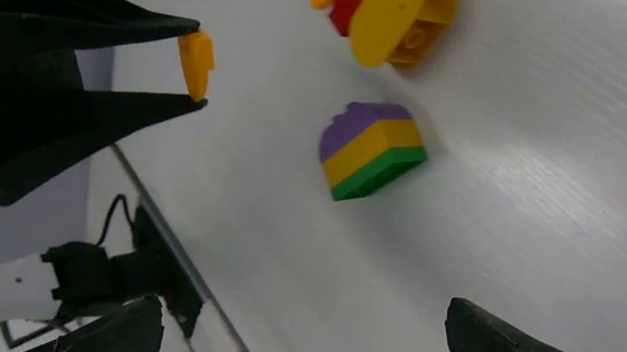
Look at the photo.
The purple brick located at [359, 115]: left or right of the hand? right
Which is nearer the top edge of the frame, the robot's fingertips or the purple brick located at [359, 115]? the purple brick located at [359, 115]
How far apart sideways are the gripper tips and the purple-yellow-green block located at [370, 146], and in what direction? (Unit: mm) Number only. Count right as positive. 35
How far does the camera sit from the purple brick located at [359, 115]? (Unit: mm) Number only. 314
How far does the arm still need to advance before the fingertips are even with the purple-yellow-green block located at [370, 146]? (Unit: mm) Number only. 165
